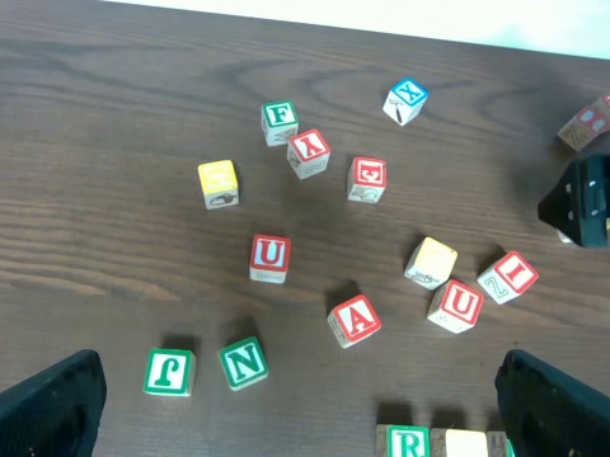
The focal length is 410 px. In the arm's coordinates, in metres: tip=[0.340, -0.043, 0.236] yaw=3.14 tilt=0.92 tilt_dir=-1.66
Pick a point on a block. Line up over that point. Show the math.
Block: at (352, 317)
Spot straight below the gripper: (259, 415)
Error right in the picture: about 0.068 m
Error up in the picture: about 0.069 m
Picture right, in the arm's axes = (cos(yaw), sin(yaw)) = (cos(3.14), sin(3.14)) = (-1.000, 0.002)
Picture up, in the arm's axes = (-sin(yaw), cos(yaw)) = (-0.002, -1.000)
Move = error right * picture right + error up * picture up = 0.068 * (-1.000, 0.002) + 0.069 * (-0.002, -1.000) = (-0.068, -0.069) m
Goal = tip + move = (0.340, -0.043) + (-0.068, -0.069) = (0.272, -0.112) m
Distance to move = sqrt((-0.068)^2 + (-0.069)^2) = 0.097 m
Lined up already (within 0.02 m)? 0.097 >= 0.02, so no
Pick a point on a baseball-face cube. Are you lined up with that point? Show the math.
Baseball-face cube: at (308, 152)
Spot straight below the gripper: (259, 415)
Error right in the picture: about 0.034 m
Error up in the picture: about 0.220 m
Picture right, in the arm's axes = (cos(yaw), sin(yaw)) = (cos(3.14), sin(3.14)) = (-1.000, 0.002)
Picture up, in the arm's axes = (-sin(yaw), cos(yaw)) = (-0.002, -1.000)
Move = error right * picture right + error up * picture up = 0.034 * (-1.000, 0.002) + 0.220 * (-0.002, -1.000) = (-0.034, -0.220) m
Goal = tip + move = (0.340, -0.043) + (-0.034, -0.220) = (0.306, -0.263) m
Distance to move = sqrt((-0.034)^2 + (-0.220)^2) = 0.223 m
Lined up (within 0.02 m)? 0.223 >= 0.02, so no
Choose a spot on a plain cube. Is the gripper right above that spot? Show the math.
Plain cube: at (431, 260)
Spot straight below the gripper: (259, 415)
Error right in the picture: about 0.137 m
Error up in the picture: about 0.119 m
Picture right, in the arm's axes = (cos(yaw), sin(yaw)) = (cos(3.14), sin(3.14)) = (-1.000, 0.002)
Picture up, in the arm's axes = (-sin(yaw), cos(yaw)) = (-0.002, -1.000)
Move = error right * picture right + error up * picture up = 0.137 * (-1.000, 0.002) + 0.119 * (-0.002, -1.000) = (-0.137, -0.119) m
Goal = tip + move = (0.340, -0.043) + (-0.137, -0.119) = (0.203, -0.162) m
Distance to move = sqrt((-0.137)^2 + (-0.119)^2) = 0.181 m
Lined up (within 0.02 m)? 0.181 >= 0.02, so no
